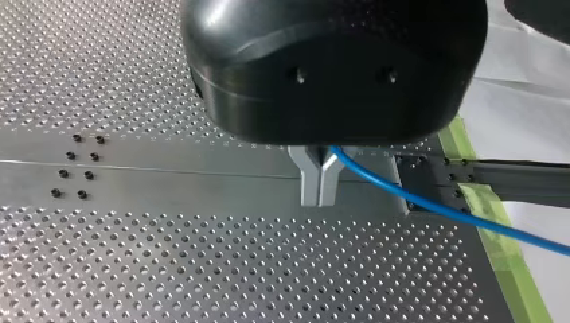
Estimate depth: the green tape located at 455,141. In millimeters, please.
Roughly 653 millimetres.

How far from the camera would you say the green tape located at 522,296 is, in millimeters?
The depth is 498 millimetres.

